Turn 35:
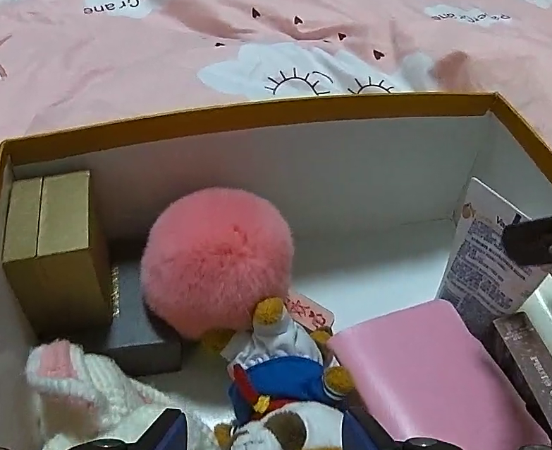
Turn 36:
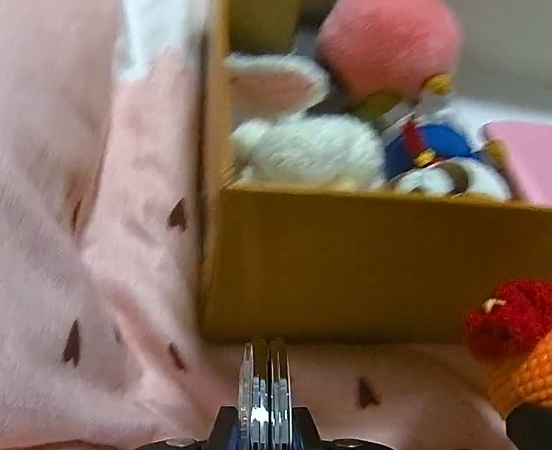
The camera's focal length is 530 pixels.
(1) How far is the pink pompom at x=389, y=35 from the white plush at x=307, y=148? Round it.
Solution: 11 cm
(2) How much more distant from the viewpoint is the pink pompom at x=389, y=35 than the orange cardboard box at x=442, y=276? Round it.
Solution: 8 cm
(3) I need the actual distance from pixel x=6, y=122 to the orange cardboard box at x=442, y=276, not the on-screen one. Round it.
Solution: 16 cm
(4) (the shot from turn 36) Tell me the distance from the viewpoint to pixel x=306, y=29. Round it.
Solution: 33 cm
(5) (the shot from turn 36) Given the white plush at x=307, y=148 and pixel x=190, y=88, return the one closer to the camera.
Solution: the white plush at x=307, y=148
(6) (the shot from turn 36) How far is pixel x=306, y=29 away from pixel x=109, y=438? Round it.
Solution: 27 cm
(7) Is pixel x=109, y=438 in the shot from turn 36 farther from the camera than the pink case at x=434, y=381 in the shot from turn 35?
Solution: no
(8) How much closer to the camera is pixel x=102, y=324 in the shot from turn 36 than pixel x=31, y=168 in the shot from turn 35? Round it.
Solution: 9 cm
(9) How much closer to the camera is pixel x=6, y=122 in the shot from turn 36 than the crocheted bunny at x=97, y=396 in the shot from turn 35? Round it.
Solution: 3 cm
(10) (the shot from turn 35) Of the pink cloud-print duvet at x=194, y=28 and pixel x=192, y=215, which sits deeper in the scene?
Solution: the pink cloud-print duvet at x=194, y=28
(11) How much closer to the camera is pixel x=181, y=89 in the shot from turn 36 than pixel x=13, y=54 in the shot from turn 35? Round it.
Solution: 27 cm
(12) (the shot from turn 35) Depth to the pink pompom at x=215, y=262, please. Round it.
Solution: 24 cm
